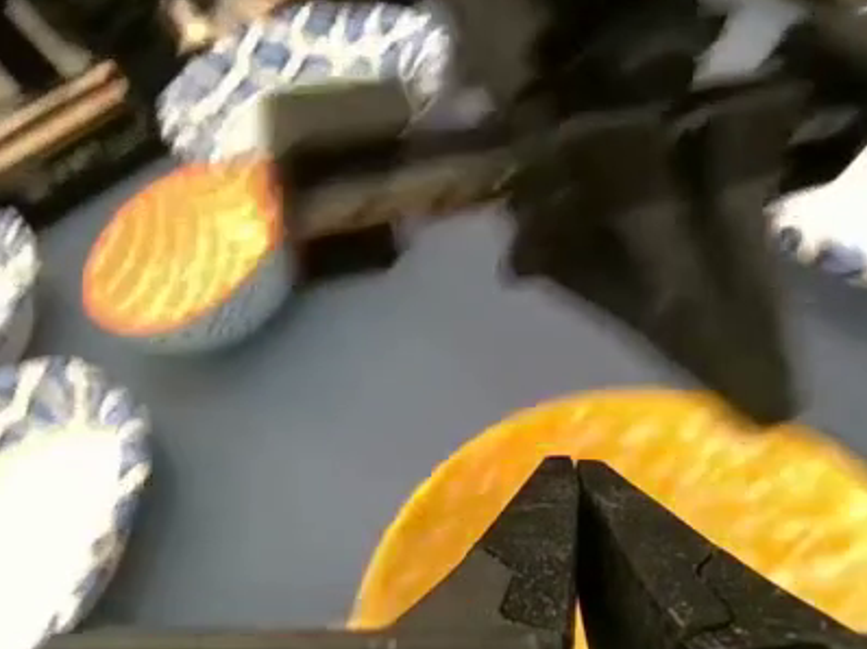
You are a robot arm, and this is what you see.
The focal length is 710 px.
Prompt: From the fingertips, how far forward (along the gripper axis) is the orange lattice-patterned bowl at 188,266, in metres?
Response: 0.288 metres from the fingertips.

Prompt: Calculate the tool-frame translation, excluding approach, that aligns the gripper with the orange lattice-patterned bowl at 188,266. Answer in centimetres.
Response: Go 18.9 centimetres left and 2.9 centimetres down.

